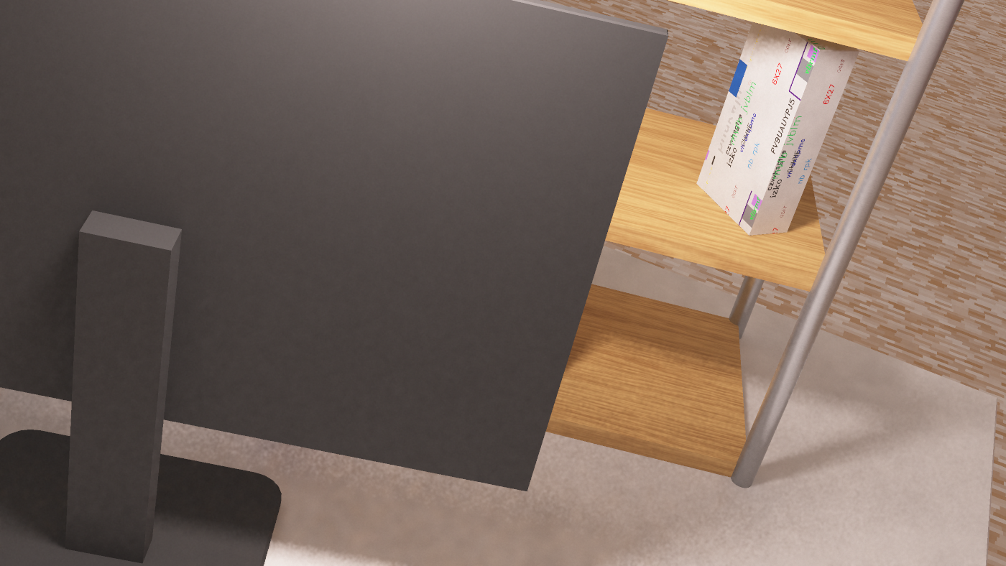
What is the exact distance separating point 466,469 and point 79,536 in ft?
0.910

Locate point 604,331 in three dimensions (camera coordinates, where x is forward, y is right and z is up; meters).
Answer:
(1.276, 0.100, -0.048)

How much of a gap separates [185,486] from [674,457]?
428mm

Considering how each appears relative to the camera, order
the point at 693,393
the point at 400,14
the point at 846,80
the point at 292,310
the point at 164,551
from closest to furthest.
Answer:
the point at 400,14
the point at 292,310
the point at 164,551
the point at 846,80
the point at 693,393

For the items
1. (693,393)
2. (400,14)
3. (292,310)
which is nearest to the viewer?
(400,14)

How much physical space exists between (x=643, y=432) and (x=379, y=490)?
25.3 cm

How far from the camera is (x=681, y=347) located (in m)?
1.282

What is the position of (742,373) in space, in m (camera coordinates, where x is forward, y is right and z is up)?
(1.299, 0.240, -0.091)

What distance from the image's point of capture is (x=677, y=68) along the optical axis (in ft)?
11.477

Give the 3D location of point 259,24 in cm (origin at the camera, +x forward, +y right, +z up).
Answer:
(72.2, -13.6, 14.4)

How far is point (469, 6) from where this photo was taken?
2.331 ft

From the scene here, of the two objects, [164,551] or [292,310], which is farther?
[164,551]

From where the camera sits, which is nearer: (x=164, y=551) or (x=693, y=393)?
(x=164, y=551)

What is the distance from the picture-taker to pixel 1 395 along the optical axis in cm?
104.5

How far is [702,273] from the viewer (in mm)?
2639

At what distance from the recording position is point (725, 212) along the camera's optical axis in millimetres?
1090

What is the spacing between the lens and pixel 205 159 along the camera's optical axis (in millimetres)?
771

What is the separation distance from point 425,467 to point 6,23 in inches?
15.39

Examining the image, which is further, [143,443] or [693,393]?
[693,393]

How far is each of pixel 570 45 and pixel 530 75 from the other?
28 millimetres

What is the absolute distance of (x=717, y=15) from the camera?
390.8cm

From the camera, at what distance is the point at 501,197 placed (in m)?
0.775

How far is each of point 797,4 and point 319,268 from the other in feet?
1.303
